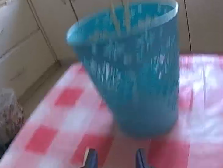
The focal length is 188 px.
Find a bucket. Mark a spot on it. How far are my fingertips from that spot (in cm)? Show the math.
Where the fingertips would meet: at (118, 160), depth ≈ 12.9 cm
Bucket: at (132, 75), depth ≈ 18.4 cm
Forward = object depth - fingertip depth = 18.4 - 12.9 = 5.5 cm
Right of the fingertips ≈ 1.4 cm
Down from the fingertips ≈ -6.9 cm
Distance = √(forward² + right² + down²) = √(5.5² + 1.4² + (-6.9)²) = 8.9 cm
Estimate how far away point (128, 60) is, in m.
0.17
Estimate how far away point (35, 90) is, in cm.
139.6
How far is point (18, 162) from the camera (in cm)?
28.8
